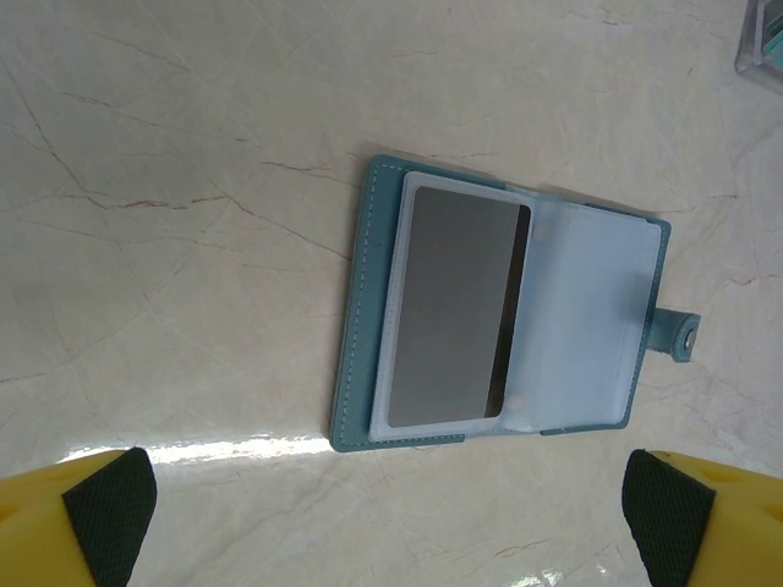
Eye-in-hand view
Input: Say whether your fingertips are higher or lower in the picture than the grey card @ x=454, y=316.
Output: lower
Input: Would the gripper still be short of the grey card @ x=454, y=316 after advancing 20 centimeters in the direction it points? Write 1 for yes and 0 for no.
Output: 0
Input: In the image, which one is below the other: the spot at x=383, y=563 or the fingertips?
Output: the spot at x=383, y=563
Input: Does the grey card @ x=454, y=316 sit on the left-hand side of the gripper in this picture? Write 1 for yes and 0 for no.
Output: 0
